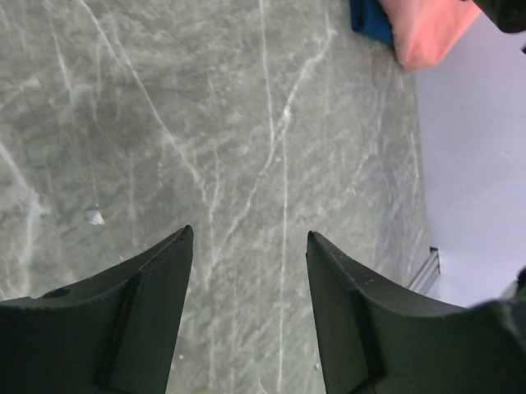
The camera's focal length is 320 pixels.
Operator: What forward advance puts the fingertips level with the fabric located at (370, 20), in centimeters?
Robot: 38.8
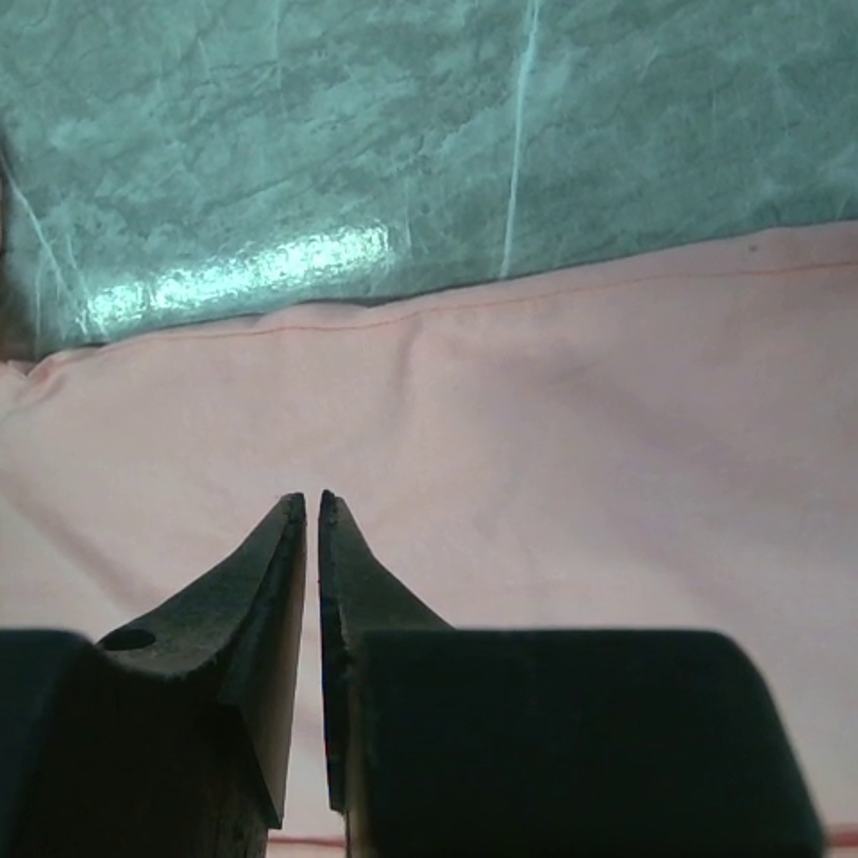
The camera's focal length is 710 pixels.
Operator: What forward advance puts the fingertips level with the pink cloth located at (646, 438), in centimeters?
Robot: 6.1
